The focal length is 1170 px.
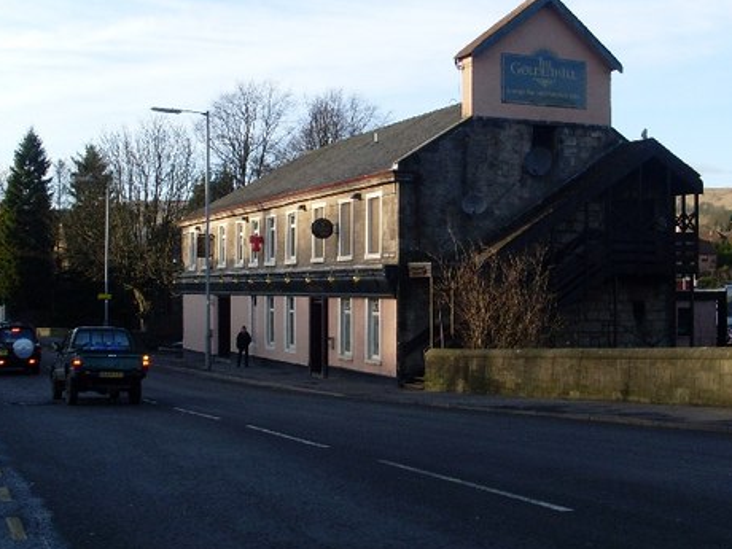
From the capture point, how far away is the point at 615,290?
3581 centimetres

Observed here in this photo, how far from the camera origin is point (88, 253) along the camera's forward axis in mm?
72850

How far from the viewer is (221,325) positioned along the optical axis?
5568 centimetres

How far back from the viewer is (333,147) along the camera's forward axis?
173 feet

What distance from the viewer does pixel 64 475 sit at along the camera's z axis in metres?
14.1

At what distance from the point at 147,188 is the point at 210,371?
29585 millimetres

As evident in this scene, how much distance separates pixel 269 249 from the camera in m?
48.1

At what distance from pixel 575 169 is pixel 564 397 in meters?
12.9

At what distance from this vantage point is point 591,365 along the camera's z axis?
26.1m

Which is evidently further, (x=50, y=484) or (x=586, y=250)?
(x=586, y=250)

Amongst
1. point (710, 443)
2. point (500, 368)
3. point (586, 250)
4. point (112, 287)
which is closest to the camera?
point (710, 443)

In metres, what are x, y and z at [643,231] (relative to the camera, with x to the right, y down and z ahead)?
(8.67, -1.34, 36.13)

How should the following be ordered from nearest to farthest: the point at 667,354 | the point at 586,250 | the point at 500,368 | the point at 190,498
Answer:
the point at 190,498 < the point at 667,354 < the point at 500,368 < the point at 586,250

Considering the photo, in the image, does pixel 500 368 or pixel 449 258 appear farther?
pixel 449 258

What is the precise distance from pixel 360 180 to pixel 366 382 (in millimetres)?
6477

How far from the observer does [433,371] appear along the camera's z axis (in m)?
32.5

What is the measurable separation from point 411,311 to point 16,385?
39.4 ft

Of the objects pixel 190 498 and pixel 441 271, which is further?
pixel 441 271

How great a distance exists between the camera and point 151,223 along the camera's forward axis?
72.2 meters

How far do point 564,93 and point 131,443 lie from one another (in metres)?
23.9

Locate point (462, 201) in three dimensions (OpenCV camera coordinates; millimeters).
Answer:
(2996, -2279, 36265)

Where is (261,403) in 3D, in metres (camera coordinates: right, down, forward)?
(-2.48, 3.07, 28.14)

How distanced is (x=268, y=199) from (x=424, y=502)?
36.7 metres
